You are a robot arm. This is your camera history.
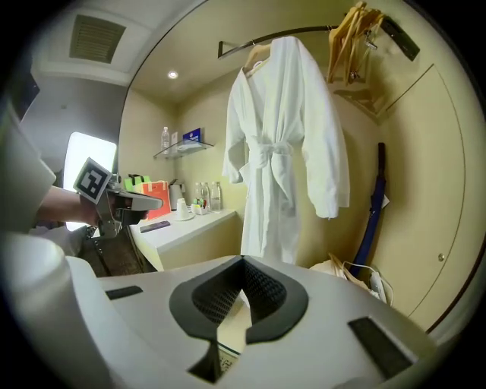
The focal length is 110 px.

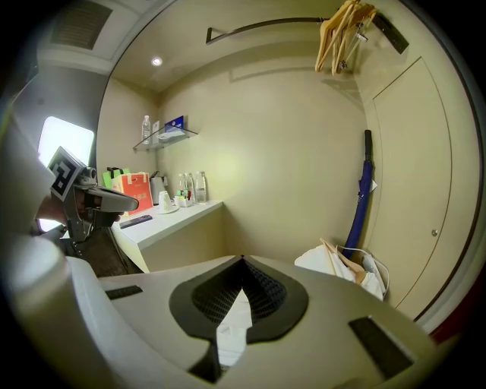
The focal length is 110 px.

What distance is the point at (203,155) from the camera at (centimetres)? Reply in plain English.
76.4 cm or so.

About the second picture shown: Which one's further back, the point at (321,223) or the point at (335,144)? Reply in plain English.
The point at (321,223).

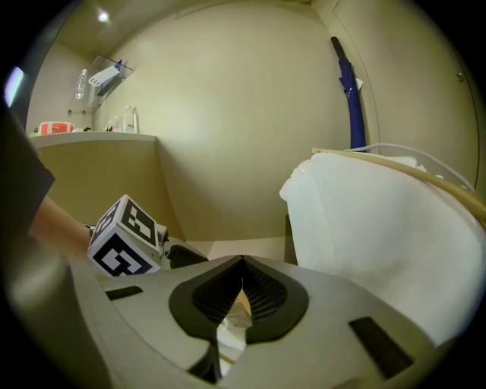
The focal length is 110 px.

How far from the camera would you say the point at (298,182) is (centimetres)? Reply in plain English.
I'd say 24.6 cm.

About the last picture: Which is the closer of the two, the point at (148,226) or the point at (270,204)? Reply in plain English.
Closer: the point at (148,226)

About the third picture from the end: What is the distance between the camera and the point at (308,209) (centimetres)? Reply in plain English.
The point at (308,209) sits about 60.1 cm away.

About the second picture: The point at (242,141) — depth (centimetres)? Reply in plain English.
Around 65.4 cm.

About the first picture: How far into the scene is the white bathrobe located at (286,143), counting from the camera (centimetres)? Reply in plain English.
The camera is 31.3 cm from the white bathrobe located at (286,143).

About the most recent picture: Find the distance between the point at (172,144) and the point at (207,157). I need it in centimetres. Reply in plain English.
roughly 17.8 cm

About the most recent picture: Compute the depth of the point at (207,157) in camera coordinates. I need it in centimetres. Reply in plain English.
43.6 cm.

